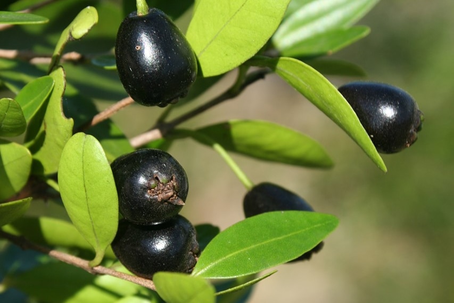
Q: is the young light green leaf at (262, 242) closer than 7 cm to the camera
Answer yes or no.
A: no
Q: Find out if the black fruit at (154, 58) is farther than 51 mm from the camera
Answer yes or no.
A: yes
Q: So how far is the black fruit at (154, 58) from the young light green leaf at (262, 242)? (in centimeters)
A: It's about 2.9 cm.
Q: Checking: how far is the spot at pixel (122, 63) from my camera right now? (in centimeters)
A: Its depth is about 11.7 cm.
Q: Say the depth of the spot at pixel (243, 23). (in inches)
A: I'd estimate 4.7 in.
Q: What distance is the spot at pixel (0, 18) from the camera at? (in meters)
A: Depth: 0.115 m.
